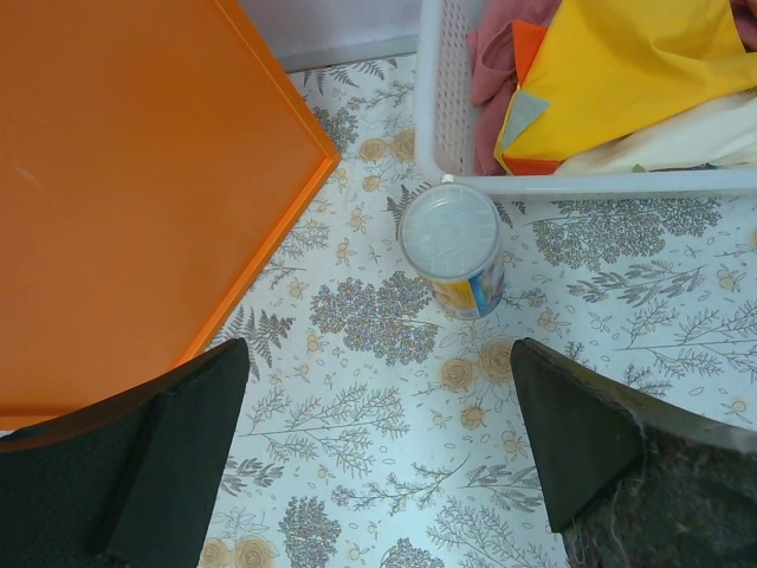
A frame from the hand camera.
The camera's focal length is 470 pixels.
The span of the translucent white lid from edge to edge is 63mm.
Of the translucent white lid and the white basket, the one with the larger depth is the white basket.
